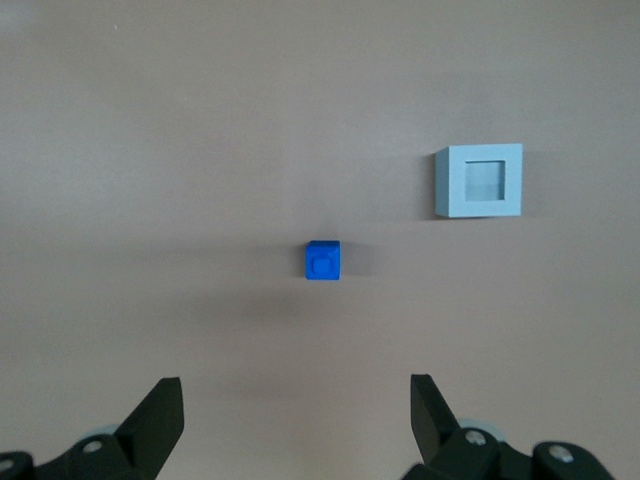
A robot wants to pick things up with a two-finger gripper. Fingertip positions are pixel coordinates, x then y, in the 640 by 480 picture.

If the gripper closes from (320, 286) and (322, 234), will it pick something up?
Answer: Yes

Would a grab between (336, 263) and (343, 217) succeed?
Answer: No

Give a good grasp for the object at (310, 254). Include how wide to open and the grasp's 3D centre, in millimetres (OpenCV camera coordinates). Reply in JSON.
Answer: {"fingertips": [[301, 260], [348, 260]], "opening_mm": 66, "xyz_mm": [0, 28, 540]}

